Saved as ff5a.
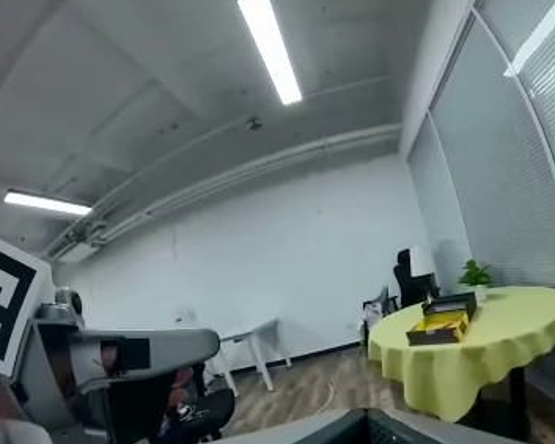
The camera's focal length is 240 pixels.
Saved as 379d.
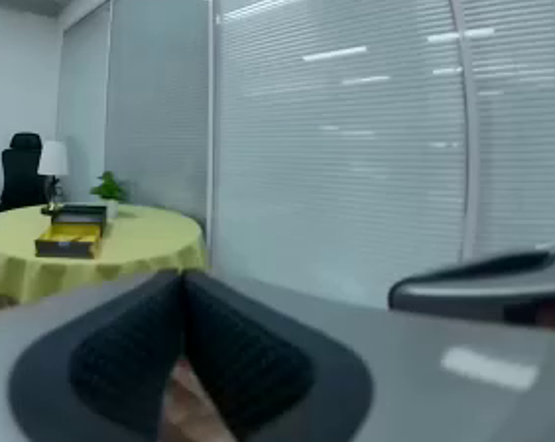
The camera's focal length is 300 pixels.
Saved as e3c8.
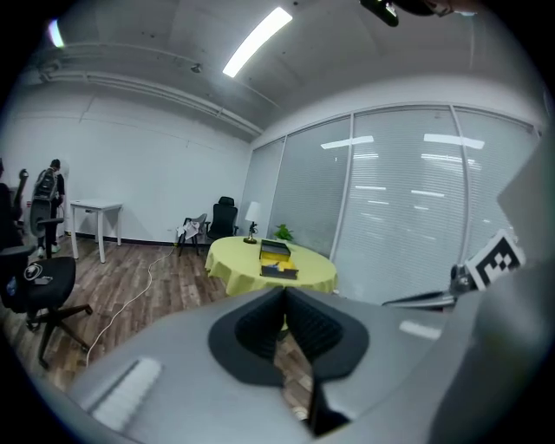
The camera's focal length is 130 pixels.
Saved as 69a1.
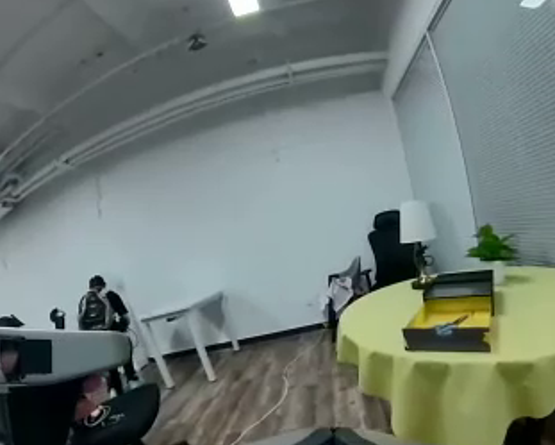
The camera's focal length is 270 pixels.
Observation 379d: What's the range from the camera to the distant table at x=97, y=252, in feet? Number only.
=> 2.9
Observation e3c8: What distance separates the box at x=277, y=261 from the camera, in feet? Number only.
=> 2.7
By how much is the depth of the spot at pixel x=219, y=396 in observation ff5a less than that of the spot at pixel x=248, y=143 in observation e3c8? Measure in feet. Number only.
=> 4.5
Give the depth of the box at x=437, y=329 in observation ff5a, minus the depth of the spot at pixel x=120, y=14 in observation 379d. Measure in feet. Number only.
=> -3.5
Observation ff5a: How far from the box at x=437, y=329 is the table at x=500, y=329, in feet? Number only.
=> 0.8
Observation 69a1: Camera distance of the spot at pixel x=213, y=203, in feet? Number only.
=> 10.8
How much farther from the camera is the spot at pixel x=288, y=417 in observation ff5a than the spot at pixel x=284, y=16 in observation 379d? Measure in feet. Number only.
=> 1.5
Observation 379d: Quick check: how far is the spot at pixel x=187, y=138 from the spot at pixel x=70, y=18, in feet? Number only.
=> 7.5
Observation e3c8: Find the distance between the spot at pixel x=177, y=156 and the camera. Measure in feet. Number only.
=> 6.6
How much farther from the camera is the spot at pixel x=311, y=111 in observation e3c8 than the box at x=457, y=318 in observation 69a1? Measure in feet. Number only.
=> 3.4
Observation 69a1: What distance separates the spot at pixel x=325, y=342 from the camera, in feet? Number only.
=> 8.2
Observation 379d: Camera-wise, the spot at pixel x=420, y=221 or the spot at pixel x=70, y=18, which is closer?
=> spot at pixel x=420, y=221
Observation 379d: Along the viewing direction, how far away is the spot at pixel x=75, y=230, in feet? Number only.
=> 3.2
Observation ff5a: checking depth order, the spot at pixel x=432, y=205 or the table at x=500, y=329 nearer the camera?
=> table at x=500, y=329
